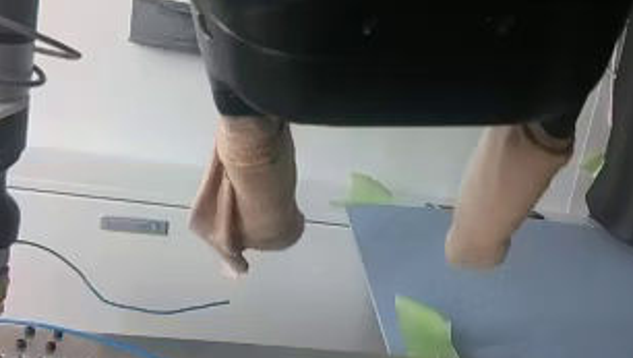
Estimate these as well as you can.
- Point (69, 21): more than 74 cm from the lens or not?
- yes
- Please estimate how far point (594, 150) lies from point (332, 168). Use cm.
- approximately 63.6 cm
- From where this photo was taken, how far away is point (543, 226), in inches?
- approximately 50.5 in
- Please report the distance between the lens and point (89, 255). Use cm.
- approximately 115.0 cm
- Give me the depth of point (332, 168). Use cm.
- approximately 143.2 cm
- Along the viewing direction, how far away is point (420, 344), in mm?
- approximately 815 mm
